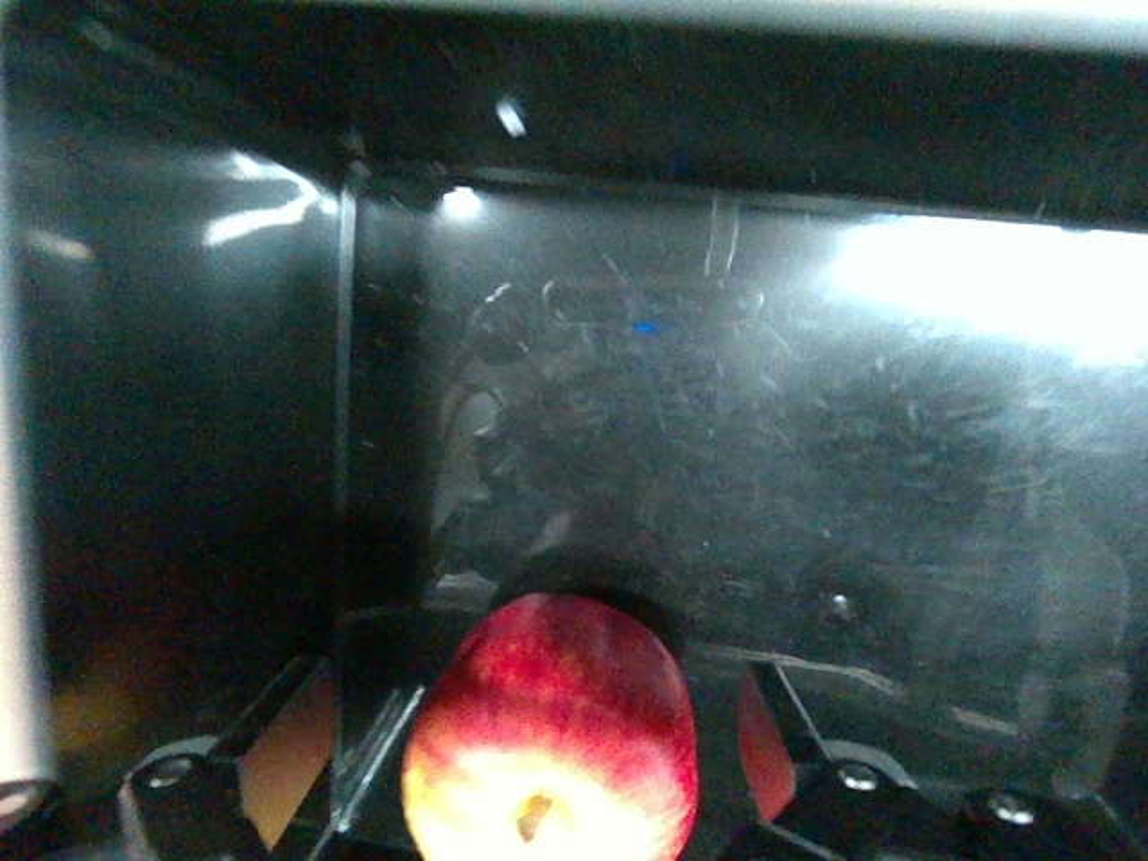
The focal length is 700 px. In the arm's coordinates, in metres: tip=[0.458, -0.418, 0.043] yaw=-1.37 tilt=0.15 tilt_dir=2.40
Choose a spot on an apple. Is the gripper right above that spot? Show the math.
Apple: pixel (551, 748)
Where the gripper would land: (536, 701)
Offset right in the picture: about 0.006 m
Offset up in the picture: about -0.003 m
Picture right, in the arm's axes = (cos(yaw), sin(yaw)) = (cos(-1.37), sin(-1.37)) = (0.199, -0.980)
Picture up, in the arm's axes = (-sin(yaw), cos(yaw)) = (0.980, 0.199)
Move = offset right * picture right + offset up * picture up = 0.006 * (0.199, -0.980) + (-0.003) * (0.980, 0.199) = (-0.002, -0.006) m
Target = tip + move = (0.458, -0.418) + (-0.002, -0.006) = (0.456, -0.424) m
Length of the move = sqrt((-0.002)^2 + (-0.006)^2) = 0.006 m
Lined up (within 0.02 m)? 0.006 < 0.02, so yes
